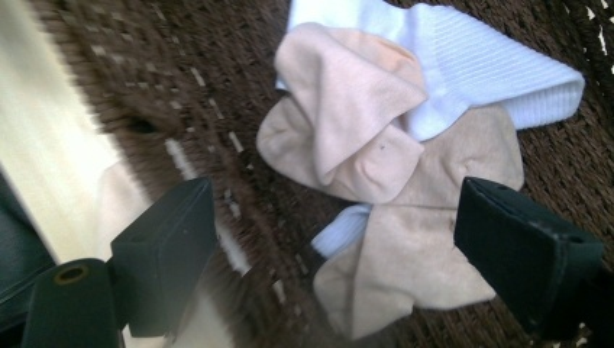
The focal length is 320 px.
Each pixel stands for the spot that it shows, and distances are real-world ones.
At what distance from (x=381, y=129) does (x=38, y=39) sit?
254 millimetres

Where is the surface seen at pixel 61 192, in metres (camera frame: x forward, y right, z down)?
(0.233, -0.183, 0.013)

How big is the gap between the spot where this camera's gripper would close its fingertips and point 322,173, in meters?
0.067

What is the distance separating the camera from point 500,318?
8.61 inches

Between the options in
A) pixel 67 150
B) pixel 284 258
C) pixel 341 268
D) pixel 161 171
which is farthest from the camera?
pixel 67 150

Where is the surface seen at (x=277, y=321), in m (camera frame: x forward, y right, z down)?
(0.145, -0.013, 0.068)

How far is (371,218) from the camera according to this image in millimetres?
201

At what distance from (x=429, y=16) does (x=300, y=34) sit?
0.084 m

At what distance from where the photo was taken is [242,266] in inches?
5.74

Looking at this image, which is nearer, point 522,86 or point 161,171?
point 161,171

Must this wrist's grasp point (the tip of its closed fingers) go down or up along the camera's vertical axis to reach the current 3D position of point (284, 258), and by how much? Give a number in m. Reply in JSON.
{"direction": "down", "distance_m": 0.041}

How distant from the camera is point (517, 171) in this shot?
18.9 centimetres

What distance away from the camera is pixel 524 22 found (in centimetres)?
21.0

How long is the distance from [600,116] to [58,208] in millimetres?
389

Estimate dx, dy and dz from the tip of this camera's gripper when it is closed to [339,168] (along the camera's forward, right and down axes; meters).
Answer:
(0.077, 0.011, -0.012)

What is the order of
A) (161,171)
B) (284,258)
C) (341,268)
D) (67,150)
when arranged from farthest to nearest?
1. (67,150)
2. (341,268)
3. (284,258)
4. (161,171)

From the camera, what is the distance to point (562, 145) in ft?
0.696

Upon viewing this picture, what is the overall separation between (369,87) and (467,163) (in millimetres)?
74

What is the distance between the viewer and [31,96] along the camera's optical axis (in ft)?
0.757

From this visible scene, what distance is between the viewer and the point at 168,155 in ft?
0.447

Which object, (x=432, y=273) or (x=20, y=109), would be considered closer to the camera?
(x=432, y=273)

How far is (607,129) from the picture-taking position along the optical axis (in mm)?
211

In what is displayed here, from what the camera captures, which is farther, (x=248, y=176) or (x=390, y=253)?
(x=248, y=176)

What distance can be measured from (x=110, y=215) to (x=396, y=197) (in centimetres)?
20.6

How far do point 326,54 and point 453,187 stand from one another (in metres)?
0.107

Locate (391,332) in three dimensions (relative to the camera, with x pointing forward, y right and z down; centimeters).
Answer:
(22.3, 6.1, 11.2)

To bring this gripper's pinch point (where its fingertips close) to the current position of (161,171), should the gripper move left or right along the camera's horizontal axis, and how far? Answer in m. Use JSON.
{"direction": "left", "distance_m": 0.066}
